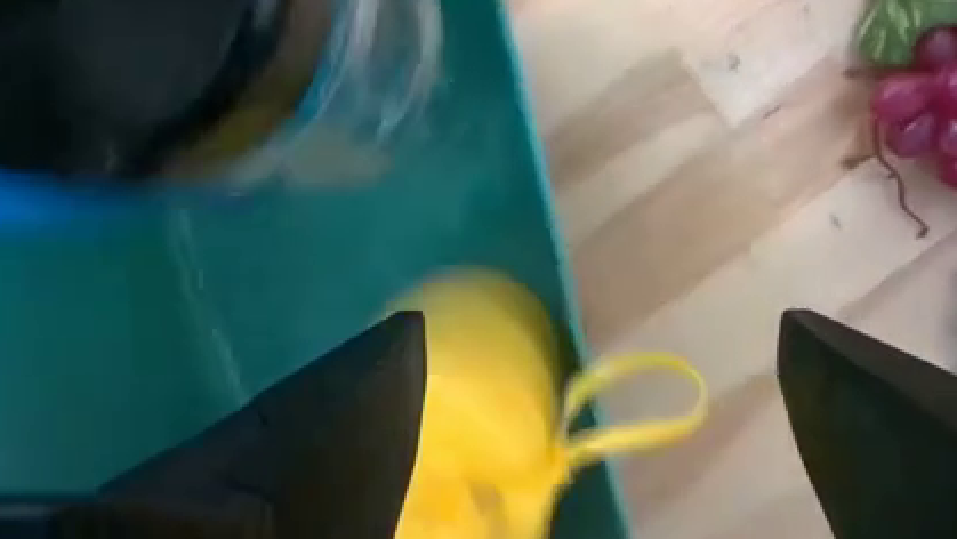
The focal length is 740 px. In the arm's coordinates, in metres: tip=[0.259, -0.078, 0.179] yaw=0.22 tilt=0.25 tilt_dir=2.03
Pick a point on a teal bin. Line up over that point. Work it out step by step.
Teal bin: at (87, 334)
Spot straight below the gripper: (594, 206)
Gap right in the picture ≈ -0.184 m
Gap up in the picture ≈ -0.042 m
Picture right, in the arm's axes = (cos(yaw), sin(yaw)) = (cos(0.22), sin(0.22)) = (0.976, 0.218)
Picture up, in the arm's axes = (-sin(yaw), cos(yaw)) = (-0.218, 0.976)
Move = gap right × picture right + gap up × picture up = -0.184 × (0.976, 0.218) + (-0.042) × (-0.218, 0.976) = (-0.170, -0.081) m
Goal = tip + move = (0.259, -0.078) + (-0.170, -0.081) = (0.089, -0.159) m
Length of the move = √((-0.170)² + (-0.081)²) = 0.188 m
Lined up before moving (within 0.02 m)? 0.188 ≥ 0.02, so no
